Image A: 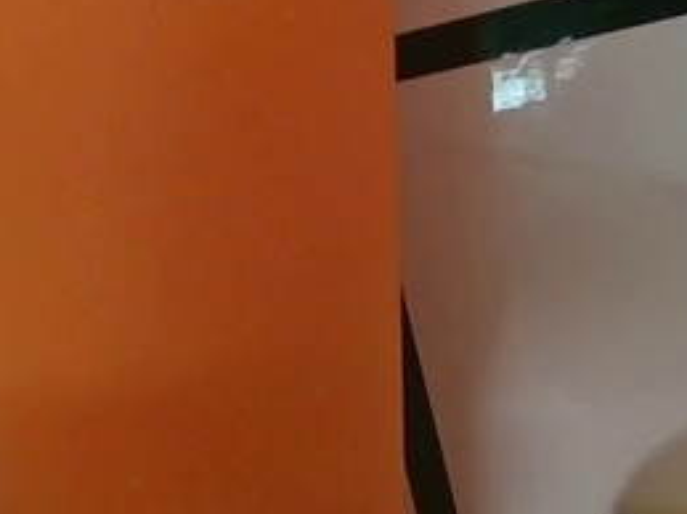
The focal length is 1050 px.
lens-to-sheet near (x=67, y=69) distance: 0.09 m.
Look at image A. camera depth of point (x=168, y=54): 0.09 m.
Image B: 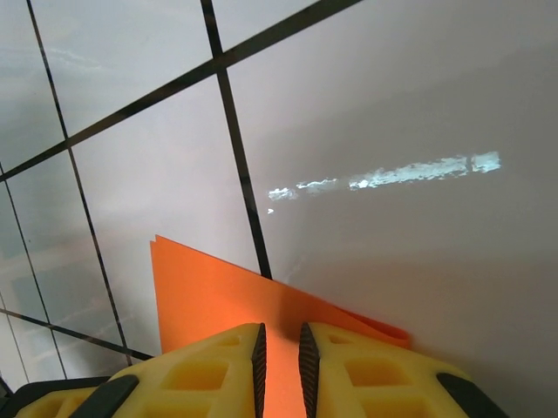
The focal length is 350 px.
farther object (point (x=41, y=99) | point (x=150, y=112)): Point (x=41, y=99).
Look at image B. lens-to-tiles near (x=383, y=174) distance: 0.07 m.
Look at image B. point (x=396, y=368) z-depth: 0.07 m.
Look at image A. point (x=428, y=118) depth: 0.09 m.
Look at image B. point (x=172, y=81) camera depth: 0.10 m.
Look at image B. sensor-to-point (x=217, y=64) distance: 0.09 m.
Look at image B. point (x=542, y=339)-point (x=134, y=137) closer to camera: Point (x=542, y=339).
